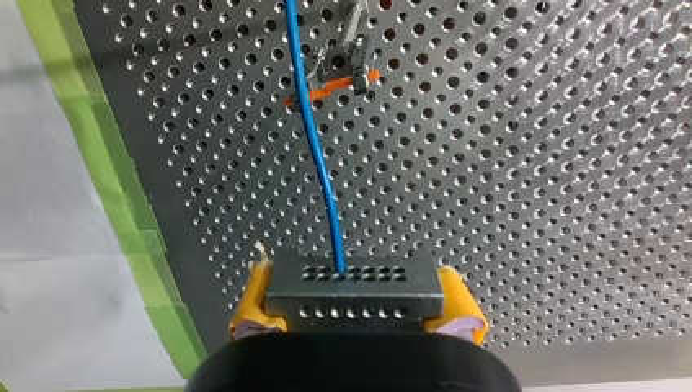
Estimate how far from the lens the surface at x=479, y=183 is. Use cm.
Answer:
39.2 cm
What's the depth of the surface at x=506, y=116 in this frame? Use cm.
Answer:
36.2 cm
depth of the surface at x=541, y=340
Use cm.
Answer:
47.9 cm
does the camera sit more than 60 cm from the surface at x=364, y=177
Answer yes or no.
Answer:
No
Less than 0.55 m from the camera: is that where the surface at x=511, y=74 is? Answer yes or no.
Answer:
Yes
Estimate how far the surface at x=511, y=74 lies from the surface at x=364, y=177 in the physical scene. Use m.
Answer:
0.133 m
